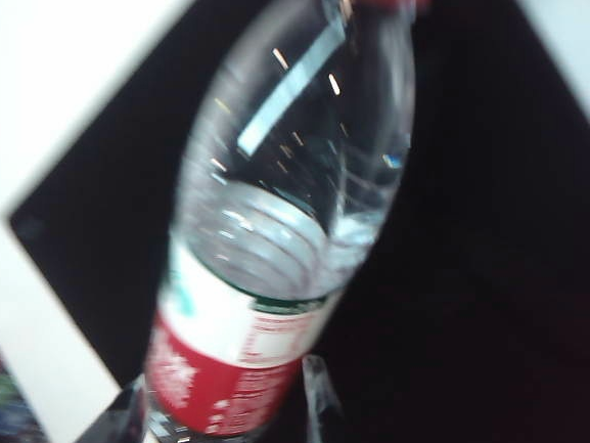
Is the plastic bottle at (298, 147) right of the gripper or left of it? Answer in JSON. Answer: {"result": "right"}
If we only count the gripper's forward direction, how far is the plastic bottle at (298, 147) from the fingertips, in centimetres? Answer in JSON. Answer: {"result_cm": 6}
